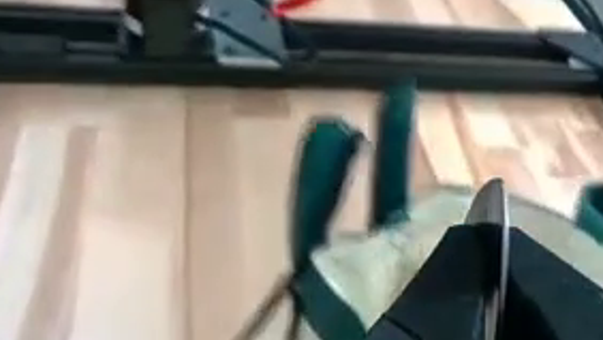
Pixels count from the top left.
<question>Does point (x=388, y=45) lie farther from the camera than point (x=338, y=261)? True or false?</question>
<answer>True.</answer>
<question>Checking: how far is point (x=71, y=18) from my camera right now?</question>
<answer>53.2 cm.</answer>
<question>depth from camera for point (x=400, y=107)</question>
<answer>23.8 cm.</answer>
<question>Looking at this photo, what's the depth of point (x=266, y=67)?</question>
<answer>51.7 cm.</answer>
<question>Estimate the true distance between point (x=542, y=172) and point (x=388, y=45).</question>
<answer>16.9 cm.</answer>
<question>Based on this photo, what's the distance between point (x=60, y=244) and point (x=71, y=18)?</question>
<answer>19.9 cm.</answer>
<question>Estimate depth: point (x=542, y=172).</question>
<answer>48.5 cm.</answer>
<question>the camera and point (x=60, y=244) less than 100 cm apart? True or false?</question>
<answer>True.</answer>
